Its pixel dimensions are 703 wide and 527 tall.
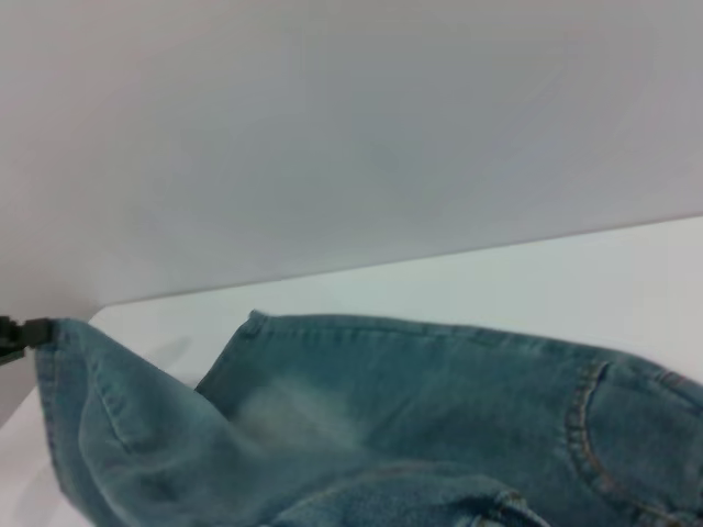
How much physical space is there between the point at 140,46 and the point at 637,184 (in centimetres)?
33.5

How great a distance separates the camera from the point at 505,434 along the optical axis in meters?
0.367

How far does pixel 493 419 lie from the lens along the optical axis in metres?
0.380

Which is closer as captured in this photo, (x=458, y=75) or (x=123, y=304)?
(x=458, y=75)

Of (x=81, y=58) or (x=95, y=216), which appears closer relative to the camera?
(x=81, y=58)

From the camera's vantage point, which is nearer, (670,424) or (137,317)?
(670,424)

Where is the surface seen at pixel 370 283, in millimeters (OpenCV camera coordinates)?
(10, 16, 560)

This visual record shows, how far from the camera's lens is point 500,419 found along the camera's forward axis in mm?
377

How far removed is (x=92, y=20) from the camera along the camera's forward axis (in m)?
0.450

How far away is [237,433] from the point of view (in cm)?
50.8

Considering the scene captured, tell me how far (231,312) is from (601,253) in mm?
385

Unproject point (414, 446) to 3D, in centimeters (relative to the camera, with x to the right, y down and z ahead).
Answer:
(3.3, 10.9, 40.1)

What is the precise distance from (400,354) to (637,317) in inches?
6.38

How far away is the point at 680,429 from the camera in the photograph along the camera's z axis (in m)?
0.309

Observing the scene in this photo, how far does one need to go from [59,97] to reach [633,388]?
46.1 centimetres

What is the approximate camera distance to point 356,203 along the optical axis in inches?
20.21

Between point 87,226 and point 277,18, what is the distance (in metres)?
0.390

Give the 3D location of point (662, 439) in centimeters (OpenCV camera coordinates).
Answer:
(14.1, 8.1, 31.1)

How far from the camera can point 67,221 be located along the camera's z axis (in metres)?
0.700

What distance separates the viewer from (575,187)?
0.421 metres

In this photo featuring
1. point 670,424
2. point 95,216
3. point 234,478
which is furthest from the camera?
point 95,216

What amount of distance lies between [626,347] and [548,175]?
12.0cm

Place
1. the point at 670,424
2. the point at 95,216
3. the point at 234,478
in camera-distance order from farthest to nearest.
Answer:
the point at 95,216, the point at 234,478, the point at 670,424
